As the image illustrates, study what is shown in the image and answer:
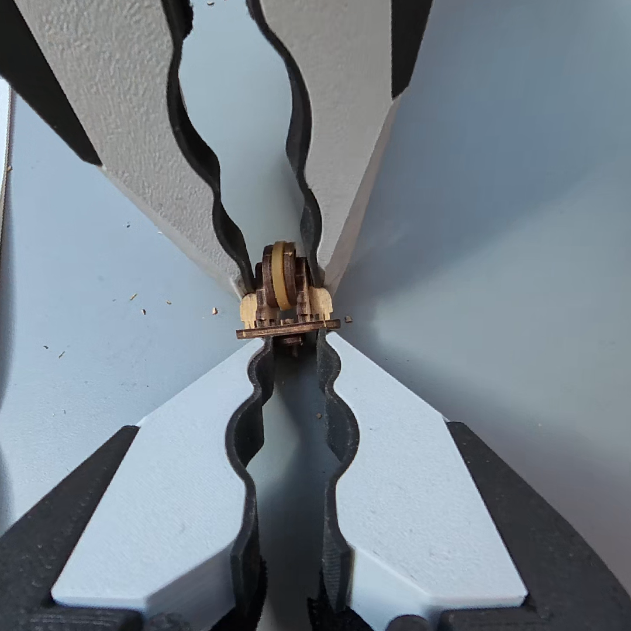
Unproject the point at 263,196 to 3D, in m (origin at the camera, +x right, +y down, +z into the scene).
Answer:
(-0.020, -0.042, 0.181)

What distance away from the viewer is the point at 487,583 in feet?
0.20

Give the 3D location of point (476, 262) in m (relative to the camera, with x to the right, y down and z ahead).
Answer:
(0.054, -0.016, 0.166)

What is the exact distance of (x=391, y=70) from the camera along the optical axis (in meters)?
0.10

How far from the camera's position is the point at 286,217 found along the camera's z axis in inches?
6.97

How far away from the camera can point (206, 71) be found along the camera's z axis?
0.682ft

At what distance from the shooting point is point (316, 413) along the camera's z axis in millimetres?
148

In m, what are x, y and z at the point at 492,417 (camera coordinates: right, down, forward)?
(0.054, 0.032, 0.144)

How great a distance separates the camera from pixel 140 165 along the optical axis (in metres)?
0.11

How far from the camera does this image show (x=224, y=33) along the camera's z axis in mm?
215

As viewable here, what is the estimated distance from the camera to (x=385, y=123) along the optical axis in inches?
4.39

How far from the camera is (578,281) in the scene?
16.1 centimetres
